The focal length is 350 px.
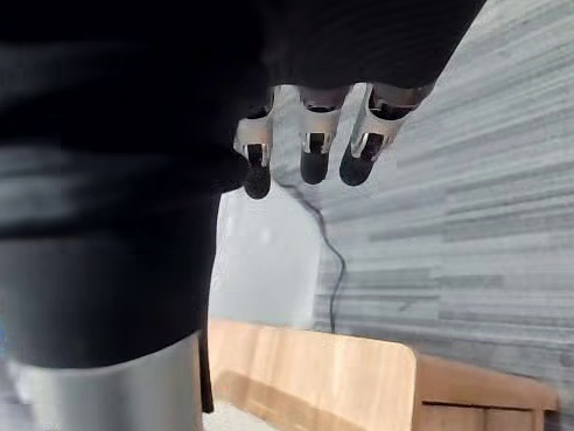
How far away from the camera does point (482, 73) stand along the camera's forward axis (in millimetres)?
834

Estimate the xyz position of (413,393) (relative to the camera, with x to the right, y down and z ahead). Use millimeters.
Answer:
(120, 169, 324)

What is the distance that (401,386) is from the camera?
33.1 centimetres

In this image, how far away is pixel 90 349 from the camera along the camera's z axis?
5.8cm

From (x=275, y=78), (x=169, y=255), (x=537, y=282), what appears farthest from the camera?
(x=537, y=282)

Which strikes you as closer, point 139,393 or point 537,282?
point 139,393

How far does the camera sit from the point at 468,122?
82.2cm

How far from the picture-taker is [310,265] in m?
1.003

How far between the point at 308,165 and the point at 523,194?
26.47 inches

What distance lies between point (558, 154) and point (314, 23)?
780mm

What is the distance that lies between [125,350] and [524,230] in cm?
77.8

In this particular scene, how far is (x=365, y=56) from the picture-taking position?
3.57 inches

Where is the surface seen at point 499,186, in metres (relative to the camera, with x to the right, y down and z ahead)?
(0.427, -0.056, 0.732)

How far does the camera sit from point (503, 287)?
66.9cm

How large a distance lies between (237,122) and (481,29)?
3.306 ft

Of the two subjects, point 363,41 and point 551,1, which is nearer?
point 363,41

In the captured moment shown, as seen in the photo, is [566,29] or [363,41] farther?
[566,29]

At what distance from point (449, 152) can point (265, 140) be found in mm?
783

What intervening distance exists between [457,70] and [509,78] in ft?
0.428

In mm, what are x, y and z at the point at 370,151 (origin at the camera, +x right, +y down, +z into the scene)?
(39, -30, 170)

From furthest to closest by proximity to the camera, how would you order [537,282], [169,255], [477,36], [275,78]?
1. [477,36]
2. [537,282]
3. [275,78]
4. [169,255]

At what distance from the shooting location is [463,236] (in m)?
0.751

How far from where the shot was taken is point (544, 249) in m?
0.644
